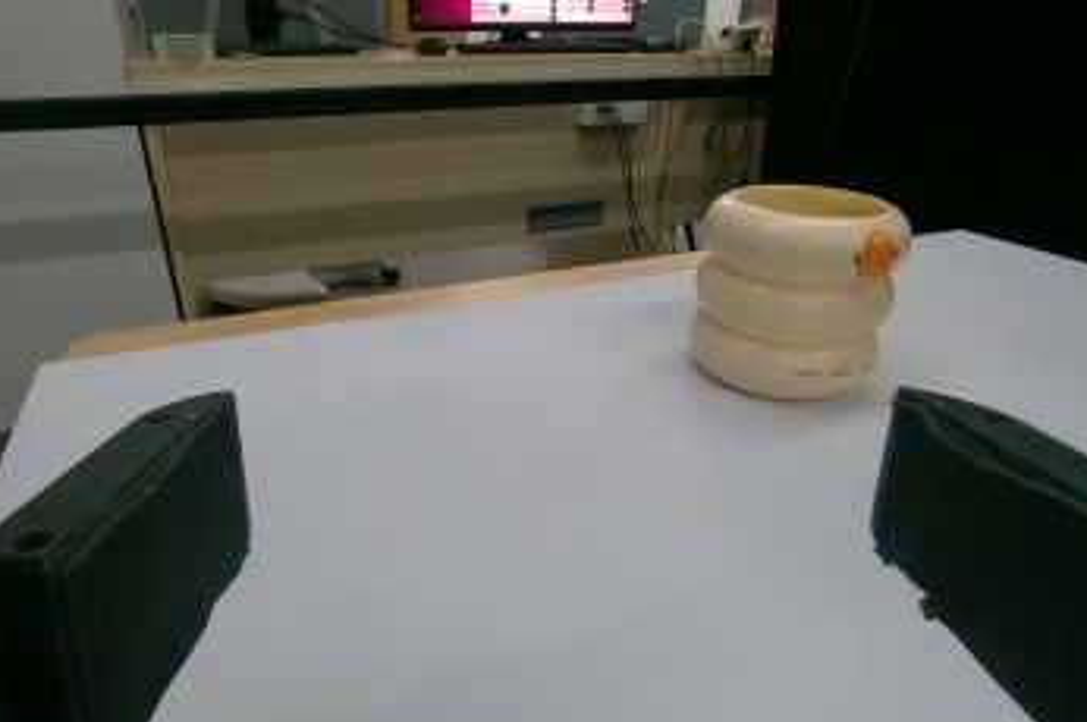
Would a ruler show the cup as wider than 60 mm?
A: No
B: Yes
B
